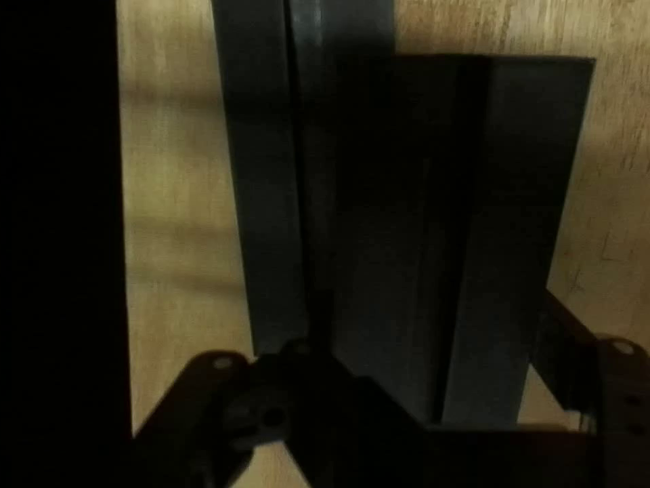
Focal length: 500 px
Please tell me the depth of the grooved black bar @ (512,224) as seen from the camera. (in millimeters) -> 136 mm.
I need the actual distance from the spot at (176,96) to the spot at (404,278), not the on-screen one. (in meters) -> 0.121 m.
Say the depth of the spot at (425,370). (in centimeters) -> 15.4 cm.
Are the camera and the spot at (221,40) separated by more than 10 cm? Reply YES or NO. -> YES.
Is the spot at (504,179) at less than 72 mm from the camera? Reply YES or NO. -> NO.
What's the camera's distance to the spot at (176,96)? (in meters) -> 0.200 m.
